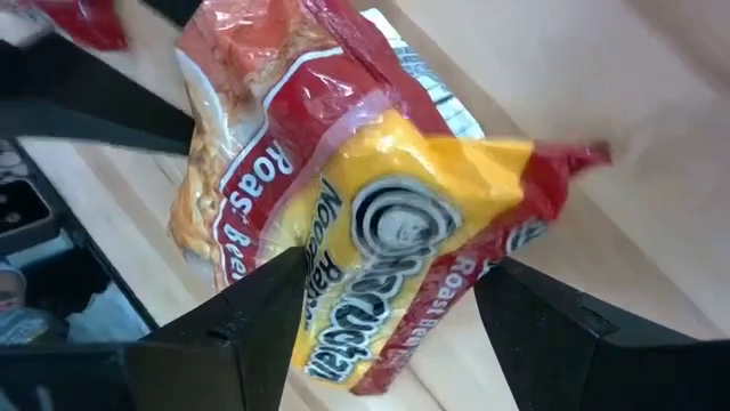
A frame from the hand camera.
(1) Determine whether the dark red Maruchan packet seen at (99, 18) is within 0.09 m of the end-effector fingertips. Yes or no?
Solution: No.
